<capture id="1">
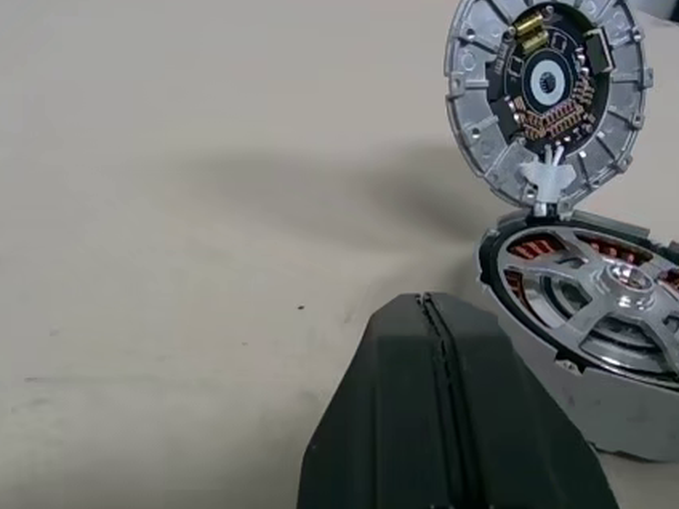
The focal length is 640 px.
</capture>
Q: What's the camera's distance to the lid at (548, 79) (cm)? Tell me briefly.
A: Somewhere near 21.9 cm.
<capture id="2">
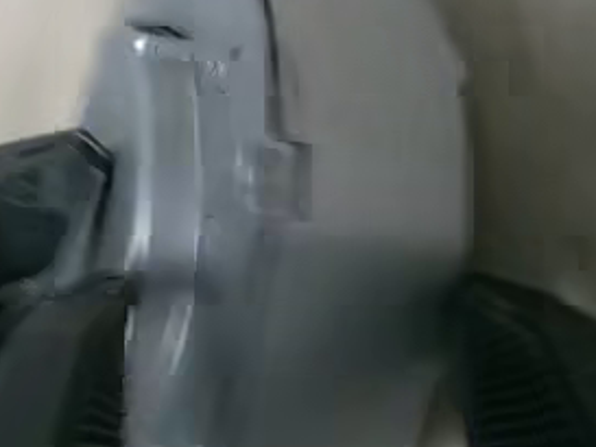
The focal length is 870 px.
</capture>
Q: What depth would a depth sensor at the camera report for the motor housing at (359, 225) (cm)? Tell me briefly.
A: About 9.0 cm from the camera.
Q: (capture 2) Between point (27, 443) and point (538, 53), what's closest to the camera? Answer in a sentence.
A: Point (27, 443) is nearer the lens.
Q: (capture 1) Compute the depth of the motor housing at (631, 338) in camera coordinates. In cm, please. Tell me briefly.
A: Around 16.9 cm.
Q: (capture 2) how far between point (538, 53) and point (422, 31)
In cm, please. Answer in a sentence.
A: It's about 1.4 cm.
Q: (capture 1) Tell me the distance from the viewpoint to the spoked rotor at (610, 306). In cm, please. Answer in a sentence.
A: I'd estimate 17.7 cm.
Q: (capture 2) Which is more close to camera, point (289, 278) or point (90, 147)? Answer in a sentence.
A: I'd say point (289, 278).
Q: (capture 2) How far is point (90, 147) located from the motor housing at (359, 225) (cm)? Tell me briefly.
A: Looks like 4.5 cm.
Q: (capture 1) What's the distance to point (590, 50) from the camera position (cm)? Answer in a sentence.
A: It's roughly 22.1 cm from the lens.
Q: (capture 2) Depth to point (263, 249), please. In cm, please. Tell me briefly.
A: About 8.8 cm.
